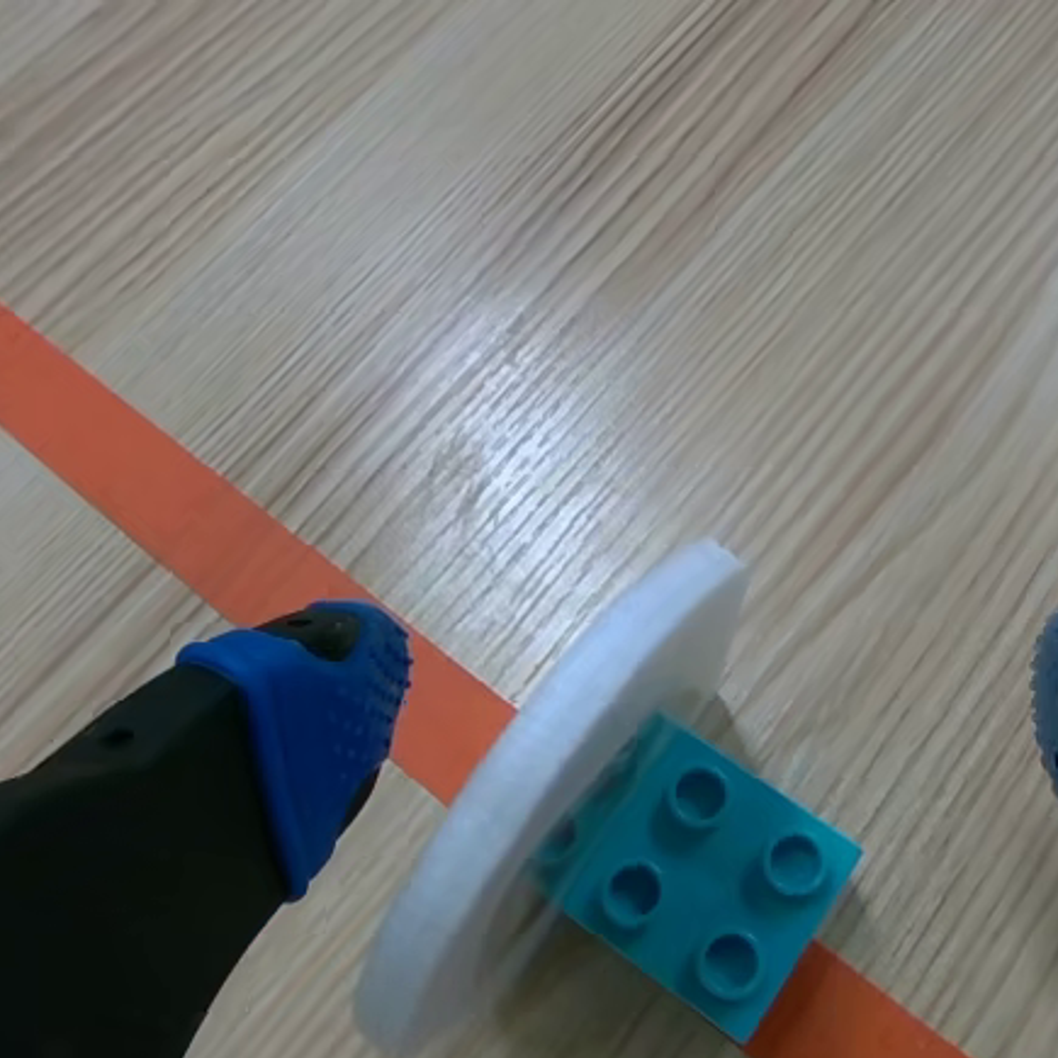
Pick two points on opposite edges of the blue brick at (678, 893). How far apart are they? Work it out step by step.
Physical size ~ 3.0 cm
Endpoints: (633, 961), (755, 780)
Size in pixels = sqrt((755 - 633)**2 + (961 - 780)**2) = 218 px
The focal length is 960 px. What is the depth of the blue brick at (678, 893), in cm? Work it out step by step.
Distance = focal length * physical size / size in pixels = 960 * 3.0 / 218 = 13.2 cm
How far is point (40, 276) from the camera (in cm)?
20.6
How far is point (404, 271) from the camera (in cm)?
19.9
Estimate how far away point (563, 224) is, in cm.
19.9
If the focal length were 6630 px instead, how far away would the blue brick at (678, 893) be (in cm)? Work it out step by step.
Distance = focal length * physical size / size in pixels = 6630 * 3.0 / 218 = 91.2 cm
